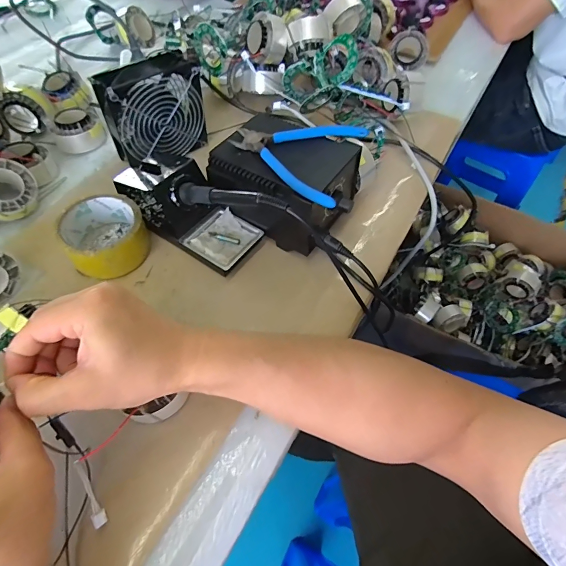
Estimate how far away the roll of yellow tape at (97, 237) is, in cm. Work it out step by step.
Opposite edges: (58, 236), (150, 236)
True span across the line of sight ≈ 10.0 cm
Apparent span = 150 - 58 = 92 px
Focal length ≈ 370 px
Depth = focal length · true span / apparent span = 370 · 10.0 / 92 = 40.2 cm
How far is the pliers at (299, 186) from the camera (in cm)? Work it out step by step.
Opposite edges: (237, 131), (369, 131)
True span across the line of sight ≈ 13.9 cm
Apparent span = 369 - 237 = 132 px
Depth = focal length · true span / apparent span = 370 · 13.9 / 132 = 39.0 cm
